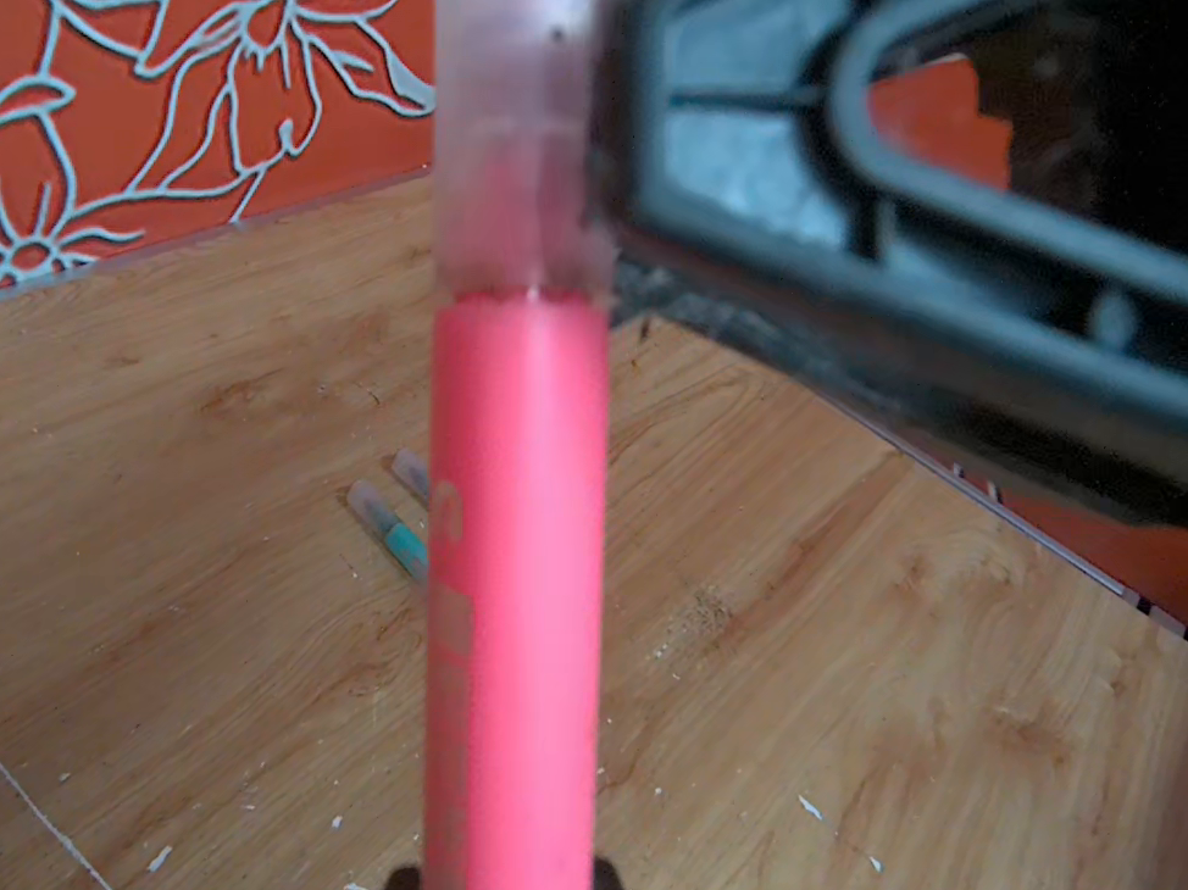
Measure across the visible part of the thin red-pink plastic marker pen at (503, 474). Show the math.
True size ≈ 1.3 cm
Opposite edges: (432, 473), (604, 476)
Size in pixels = √((604 − 432)² + (476 − 473)²) = 172 px
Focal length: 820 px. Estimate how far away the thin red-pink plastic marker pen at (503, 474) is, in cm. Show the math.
Depth = focal length × true size ÷ size in pixels = 820 × 1.3 ÷ 172 = 6.2 cm
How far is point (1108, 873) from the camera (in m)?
0.392
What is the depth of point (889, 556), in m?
0.518
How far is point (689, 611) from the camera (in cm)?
45.7
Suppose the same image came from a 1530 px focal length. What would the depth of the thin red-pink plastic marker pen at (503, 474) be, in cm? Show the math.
Depth = focal length × true size ÷ size in pixels = 1530 × 1.3 ÷ 172 = 11.6 cm
